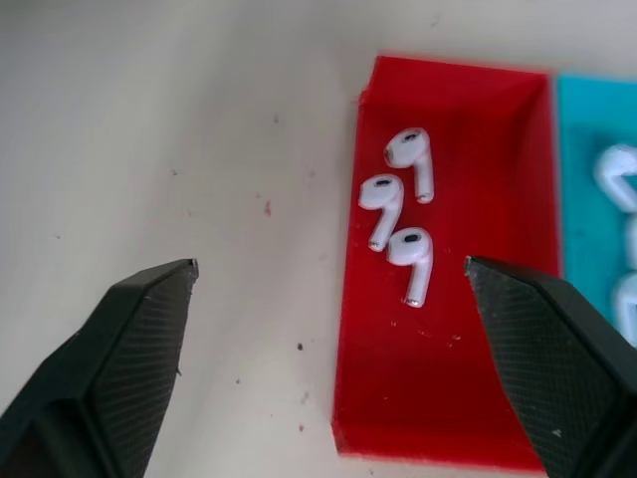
### Estimate the extra distance from the camera to the spot at [264, 186] compared with the spot at [274, 430]. In centimetres, please. No need to be exact. Answer in JSON.
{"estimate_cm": 3}

### How far is the spot at [624, 192] from me, looking through this camera (centimetres)? No need to be exact. Answer in JSON.
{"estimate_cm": 18}

### Estimate how far from the lens the spot at [148, 303] is. In centimetres, please. No need to be exact. Answer in JSON.
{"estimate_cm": 7}

### Give the depth of the spot at [625, 202] relative to the camera. In centimetres, please. No need to be exact. Answer in JSON.
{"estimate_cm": 18}

